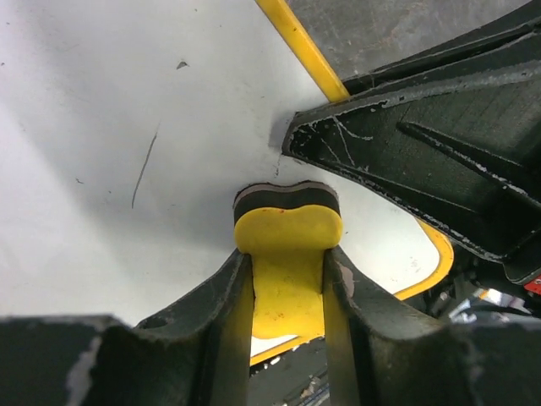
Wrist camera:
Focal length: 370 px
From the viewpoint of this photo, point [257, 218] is 12.1 cm away.
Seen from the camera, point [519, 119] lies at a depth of 9.3 cm.
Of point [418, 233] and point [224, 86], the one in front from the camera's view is point [224, 86].
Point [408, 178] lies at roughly 11.4 cm from the camera.
